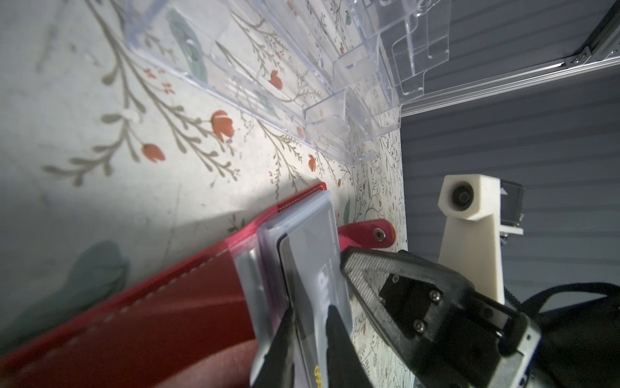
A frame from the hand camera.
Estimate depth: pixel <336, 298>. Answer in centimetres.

~12.1 cm

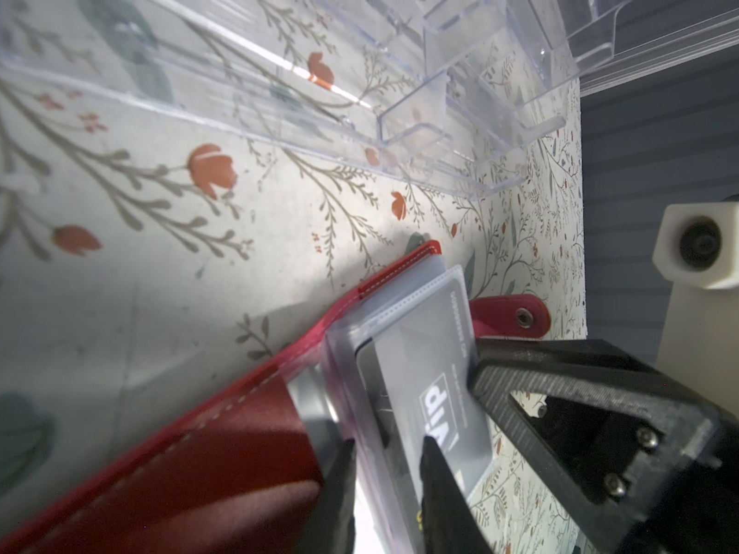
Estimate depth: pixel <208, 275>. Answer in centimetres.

~7.9 cm

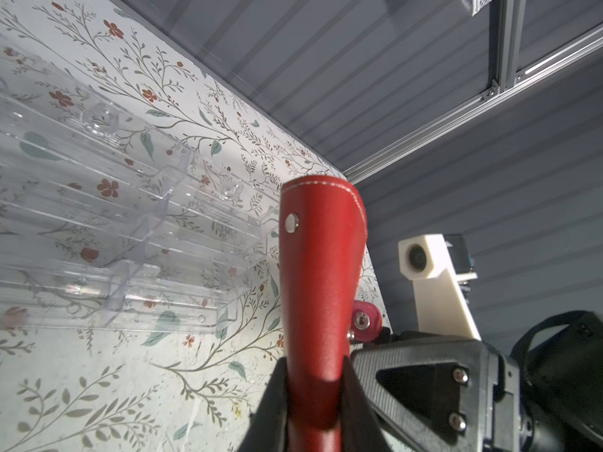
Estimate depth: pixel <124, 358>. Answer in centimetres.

~19.7 cm

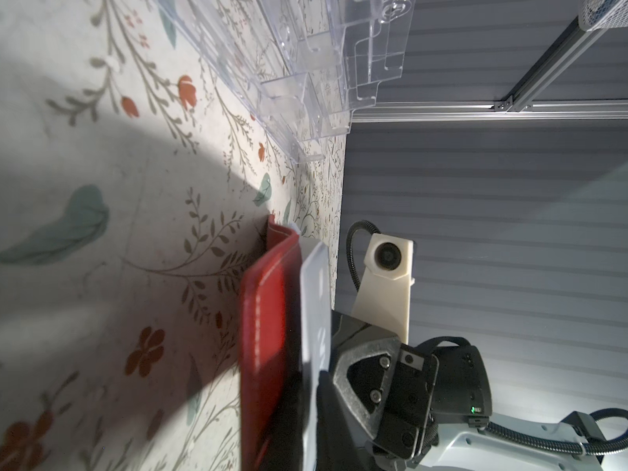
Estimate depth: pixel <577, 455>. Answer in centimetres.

~27.7 cm

